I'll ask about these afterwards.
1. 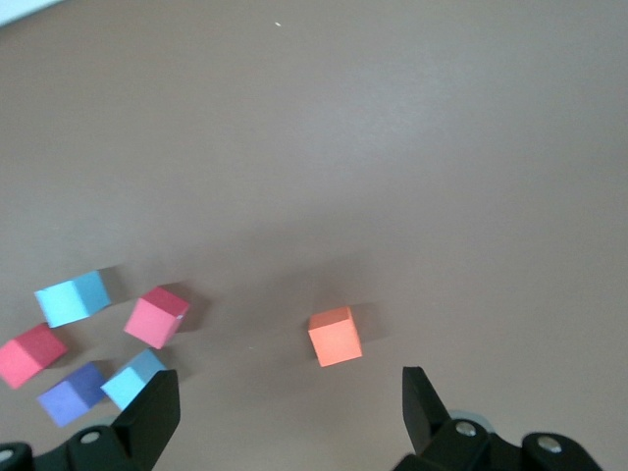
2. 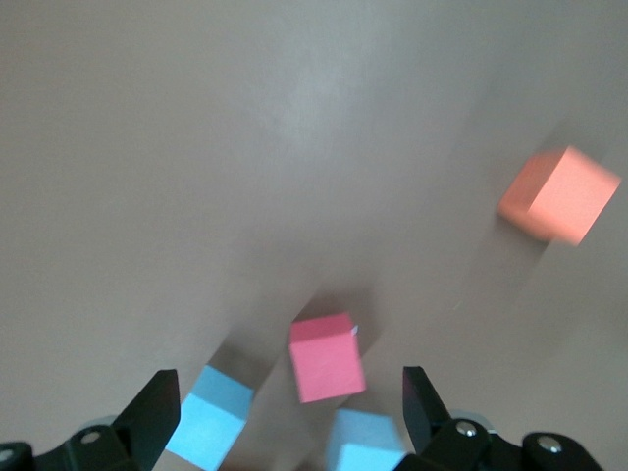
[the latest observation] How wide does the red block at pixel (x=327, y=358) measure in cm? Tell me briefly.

6.2 centimeters wide.

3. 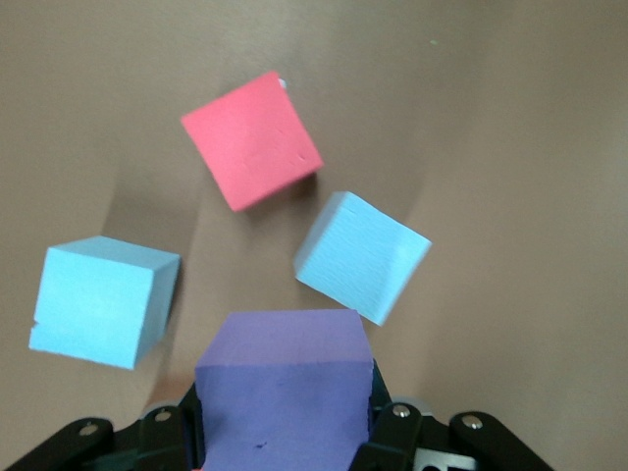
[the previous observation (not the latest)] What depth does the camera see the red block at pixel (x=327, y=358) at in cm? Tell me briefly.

The depth is 34.8 centimeters.

